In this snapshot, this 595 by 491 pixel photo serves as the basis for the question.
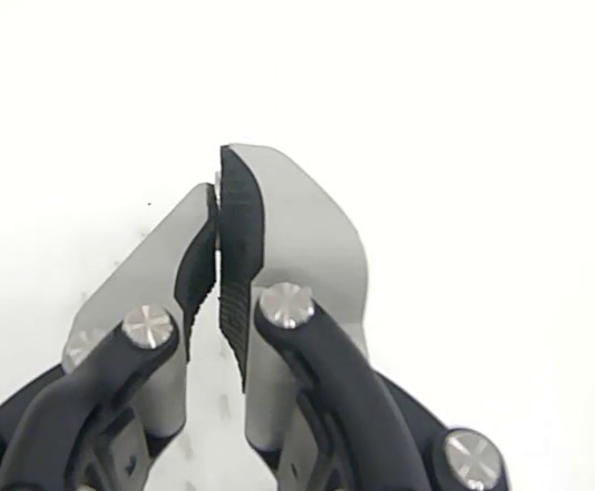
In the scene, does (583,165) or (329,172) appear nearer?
(329,172)

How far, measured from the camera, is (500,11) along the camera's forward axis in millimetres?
236

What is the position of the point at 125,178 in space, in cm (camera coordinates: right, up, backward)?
(-5.9, 2.4, -18.1)

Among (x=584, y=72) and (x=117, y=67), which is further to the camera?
(x=584, y=72)

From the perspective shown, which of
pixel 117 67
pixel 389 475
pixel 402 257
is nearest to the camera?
pixel 389 475

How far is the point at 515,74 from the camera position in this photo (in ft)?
0.766

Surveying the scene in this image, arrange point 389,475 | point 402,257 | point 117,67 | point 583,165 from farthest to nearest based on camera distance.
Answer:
point 583,165
point 402,257
point 117,67
point 389,475

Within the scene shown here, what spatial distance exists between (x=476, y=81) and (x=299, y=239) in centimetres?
16.8

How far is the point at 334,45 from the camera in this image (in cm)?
21.1

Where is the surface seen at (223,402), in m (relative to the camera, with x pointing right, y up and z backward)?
(-0.023, -0.052, -0.181)

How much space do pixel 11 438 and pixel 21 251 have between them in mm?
116

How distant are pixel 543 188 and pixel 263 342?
0.603 ft

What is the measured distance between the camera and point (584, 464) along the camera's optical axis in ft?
0.714

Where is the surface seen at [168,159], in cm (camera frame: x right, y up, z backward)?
(-4.4, 3.1, -18.6)

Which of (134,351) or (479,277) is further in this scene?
(479,277)

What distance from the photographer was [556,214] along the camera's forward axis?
229 mm

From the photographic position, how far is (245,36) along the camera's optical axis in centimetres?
20.1

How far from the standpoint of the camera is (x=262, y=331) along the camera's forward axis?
0.080 metres

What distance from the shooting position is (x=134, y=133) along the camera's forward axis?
184mm

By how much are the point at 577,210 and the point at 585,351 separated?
0.178ft

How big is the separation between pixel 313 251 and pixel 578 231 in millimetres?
176

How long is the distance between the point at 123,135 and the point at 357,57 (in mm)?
99

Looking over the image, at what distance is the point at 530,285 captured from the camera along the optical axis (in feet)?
0.725
